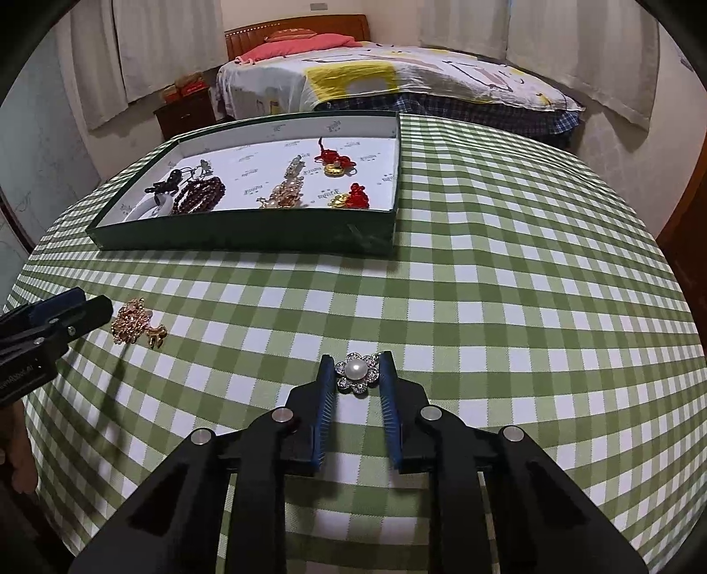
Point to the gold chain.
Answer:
(133, 326)

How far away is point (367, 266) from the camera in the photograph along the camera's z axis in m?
0.167

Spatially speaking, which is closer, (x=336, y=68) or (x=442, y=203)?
(x=442, y=203)

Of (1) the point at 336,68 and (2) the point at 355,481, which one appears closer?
(2) the point at 355,481

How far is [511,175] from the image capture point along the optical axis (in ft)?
0.787

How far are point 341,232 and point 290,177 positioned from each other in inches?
4.81

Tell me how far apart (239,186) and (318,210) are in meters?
0.146

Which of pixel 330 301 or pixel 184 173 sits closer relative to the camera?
pixel 330 301

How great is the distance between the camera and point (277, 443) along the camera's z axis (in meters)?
0.067

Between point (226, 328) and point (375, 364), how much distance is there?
88 millimetres

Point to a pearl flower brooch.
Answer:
(355, 370)

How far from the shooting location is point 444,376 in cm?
12.4

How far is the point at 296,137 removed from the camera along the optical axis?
11.72 inches

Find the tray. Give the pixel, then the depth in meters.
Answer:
[248,238], 0.171 meters

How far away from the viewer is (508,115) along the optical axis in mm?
680

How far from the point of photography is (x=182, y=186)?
0.845 feet

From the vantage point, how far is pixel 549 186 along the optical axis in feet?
0.761

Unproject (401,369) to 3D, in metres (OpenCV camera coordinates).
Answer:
(0.022, 0.036, 0.128)

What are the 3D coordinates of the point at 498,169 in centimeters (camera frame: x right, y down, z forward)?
(15.7, -14.0, 24.7)

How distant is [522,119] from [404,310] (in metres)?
1.073
